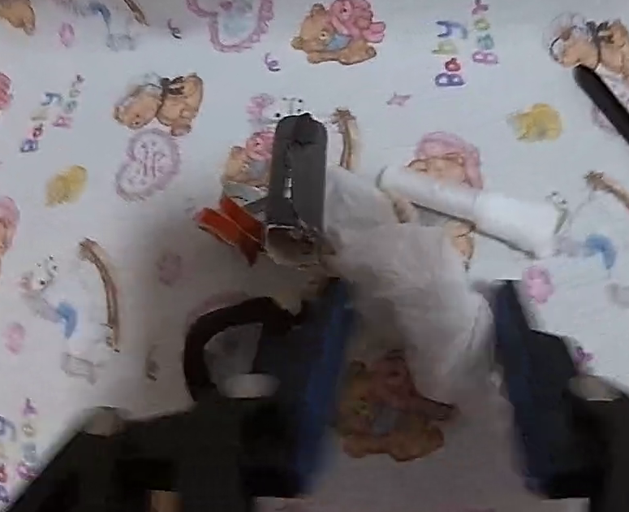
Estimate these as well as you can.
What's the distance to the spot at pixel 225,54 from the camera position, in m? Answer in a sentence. In camera coordinates, the spot at pixel 225,54 has a depth of 0.178 m.
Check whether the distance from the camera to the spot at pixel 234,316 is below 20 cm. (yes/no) yes
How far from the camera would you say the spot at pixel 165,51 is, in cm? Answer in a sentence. The camera sees the spot at pixel 165,51 at a depth of 18.3 cm.
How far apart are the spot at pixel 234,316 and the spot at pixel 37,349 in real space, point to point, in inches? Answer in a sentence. distance from the spot at pixel 234,316 to the spot at pixel 37,349 is roughly 3.0 in
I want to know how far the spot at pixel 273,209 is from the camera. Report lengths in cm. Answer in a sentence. From where the picture was taken, the spot at pixel 273,209 is about 12.7 cm away.
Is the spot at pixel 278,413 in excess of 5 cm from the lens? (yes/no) yes
